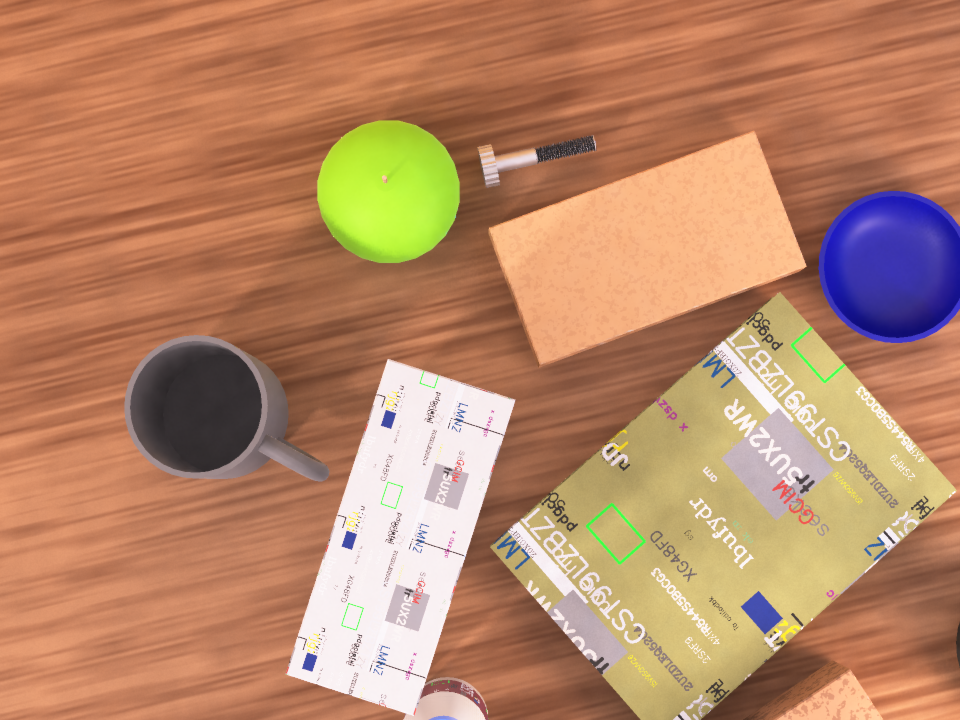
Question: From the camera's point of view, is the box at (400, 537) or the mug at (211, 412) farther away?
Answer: mug

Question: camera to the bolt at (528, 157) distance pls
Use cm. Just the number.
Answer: 104

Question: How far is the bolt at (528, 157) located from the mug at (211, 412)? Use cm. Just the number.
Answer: 23

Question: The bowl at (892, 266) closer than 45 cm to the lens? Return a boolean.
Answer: False

